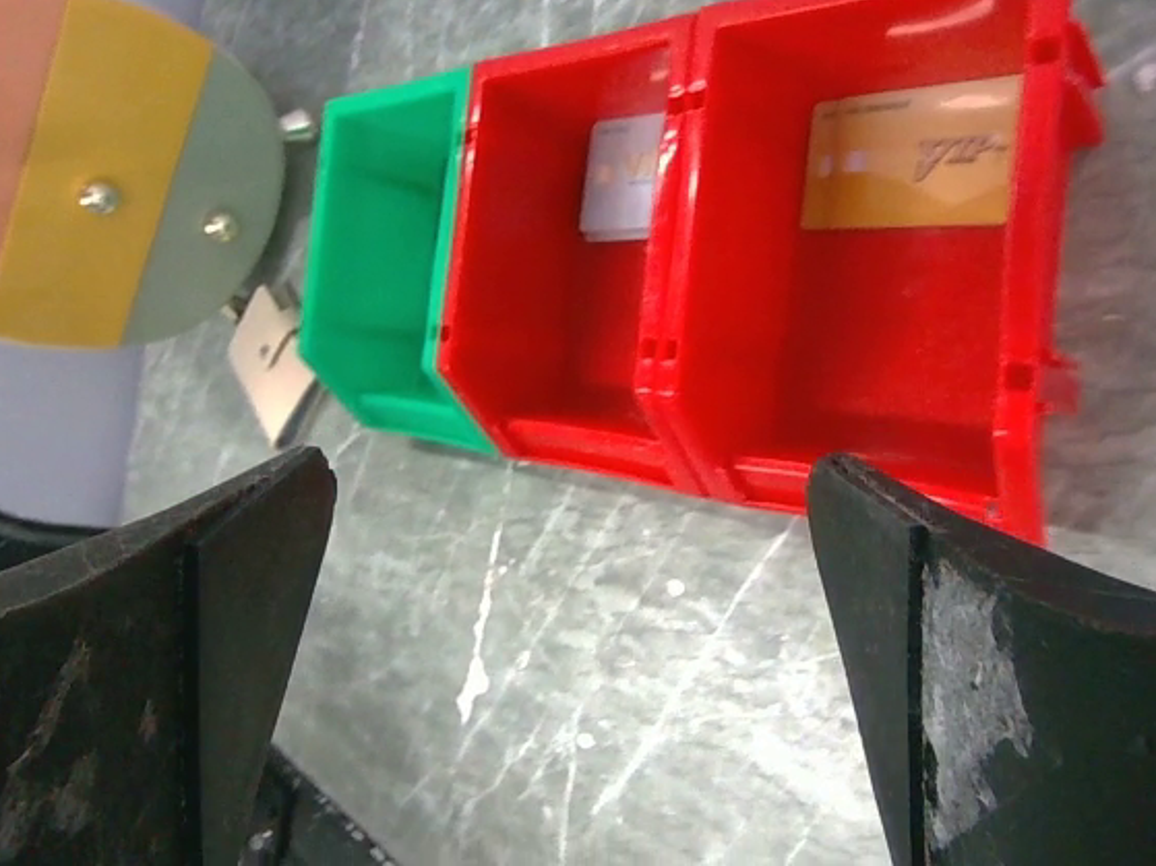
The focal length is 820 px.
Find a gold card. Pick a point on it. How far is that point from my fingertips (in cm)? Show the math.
Where the fingertips would meet: at (583, 456), depth ≈ 14.9 cm
Gold card: at (919, 158), depth ≈ 31.1 cm
Ahead = object depth - fingertip depth = 31.1 - 14.9 = 16.2 cm
Right of the fingertips ≈ 12.5 cm
Down from the fingertips ≈ -9.6 cm
Distance = √(ahead² + right² + down²) = √(16.2² + 12.5² + (-9.6)²) = 22.6 cm
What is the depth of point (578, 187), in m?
0.407
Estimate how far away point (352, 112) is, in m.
0.427
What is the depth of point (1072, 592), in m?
0.078
